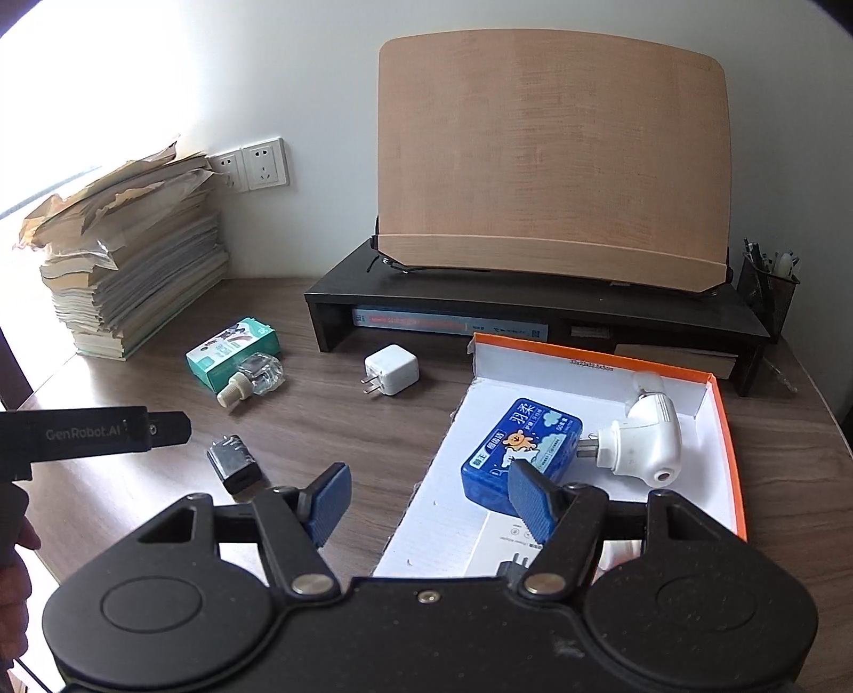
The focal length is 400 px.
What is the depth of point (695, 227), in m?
0.326
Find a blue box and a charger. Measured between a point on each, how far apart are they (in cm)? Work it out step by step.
Blue box: at (537, 434), depth ~ 27.9 cm
Charger: at (392, 369), depth ~ 37.1 cm
Offset in the image plane ~ 12.3 cm
Depth offset = 37.1 - 27.9 = 9.2 cm
Distance = sqrt(offset in the image plane**2 + depth offset**2) = sqrt(12.3**2 + 9.2**2) = 15.4 cm
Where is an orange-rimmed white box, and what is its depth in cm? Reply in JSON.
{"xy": [590, 386], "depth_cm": 34.4}
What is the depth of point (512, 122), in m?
0.344
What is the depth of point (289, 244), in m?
0.637
